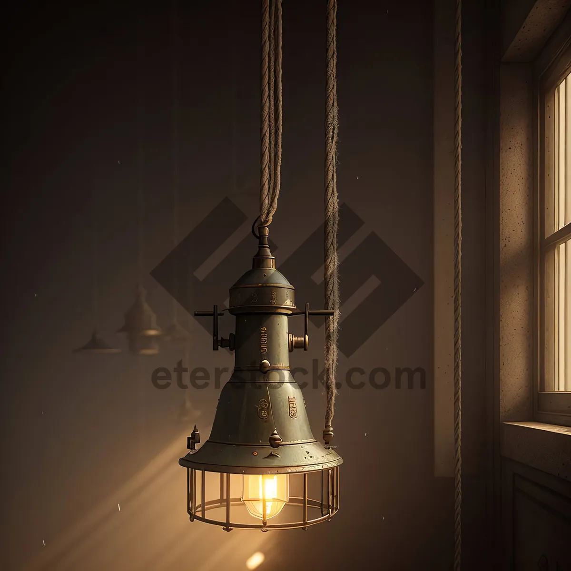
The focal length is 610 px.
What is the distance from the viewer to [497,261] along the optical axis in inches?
66.9

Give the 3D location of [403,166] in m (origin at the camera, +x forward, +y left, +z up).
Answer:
(1.82, -0.35, 0.35)

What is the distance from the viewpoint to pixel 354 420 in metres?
1.76

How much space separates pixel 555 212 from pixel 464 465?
74 centimetres

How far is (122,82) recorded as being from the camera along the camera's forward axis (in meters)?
1.83

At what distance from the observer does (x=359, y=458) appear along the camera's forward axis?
1.75 meters

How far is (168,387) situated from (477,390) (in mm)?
890

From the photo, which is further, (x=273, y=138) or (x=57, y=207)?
(x=57, y=207)

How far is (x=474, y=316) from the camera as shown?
177 cm

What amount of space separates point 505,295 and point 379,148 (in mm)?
559

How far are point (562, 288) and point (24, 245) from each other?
1.50 m

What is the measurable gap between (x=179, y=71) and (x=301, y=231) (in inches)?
23.9

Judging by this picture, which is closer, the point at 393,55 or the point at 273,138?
the point at 273,138

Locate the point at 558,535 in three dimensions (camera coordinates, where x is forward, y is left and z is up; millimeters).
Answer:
(1336, -596, -546)

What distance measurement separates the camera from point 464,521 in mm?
1724

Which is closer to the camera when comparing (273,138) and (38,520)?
(273,138)

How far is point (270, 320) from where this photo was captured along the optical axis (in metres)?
1.09

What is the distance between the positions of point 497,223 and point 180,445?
3.58 feet

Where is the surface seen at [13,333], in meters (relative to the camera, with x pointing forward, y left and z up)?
(1.79, 0.80, -0.14)

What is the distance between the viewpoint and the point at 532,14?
4.98ft

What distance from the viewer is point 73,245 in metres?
1.80
